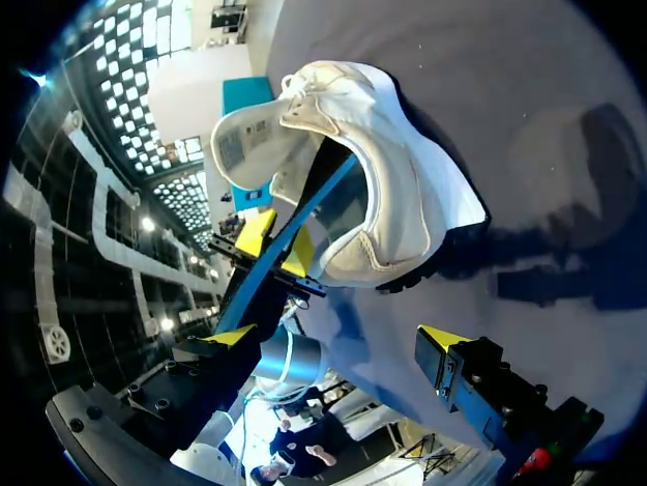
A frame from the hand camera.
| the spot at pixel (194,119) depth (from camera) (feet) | 14.3 |
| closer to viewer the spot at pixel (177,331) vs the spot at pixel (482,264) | spot at pixel (482,264) |
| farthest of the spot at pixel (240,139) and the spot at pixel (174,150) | spot at pixel (174,150) |
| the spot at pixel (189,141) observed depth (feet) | 16.6 |
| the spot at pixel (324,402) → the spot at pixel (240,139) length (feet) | 11.7 |
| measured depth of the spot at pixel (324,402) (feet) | 8.8 |
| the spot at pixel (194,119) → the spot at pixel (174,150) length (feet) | 4.4 |
